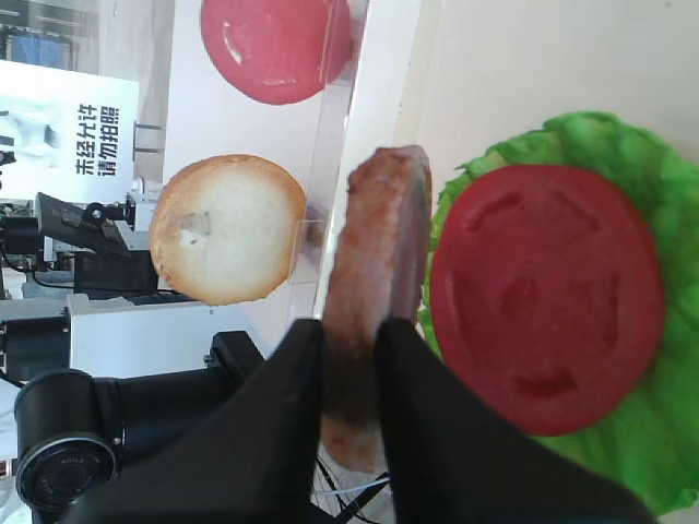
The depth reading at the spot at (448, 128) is 0.240 meters.
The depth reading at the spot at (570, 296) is 0.155 meters.
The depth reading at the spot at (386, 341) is 0.107 meters.
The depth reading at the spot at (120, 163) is 2.709 meters.
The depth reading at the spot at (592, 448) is 0.158 meters.
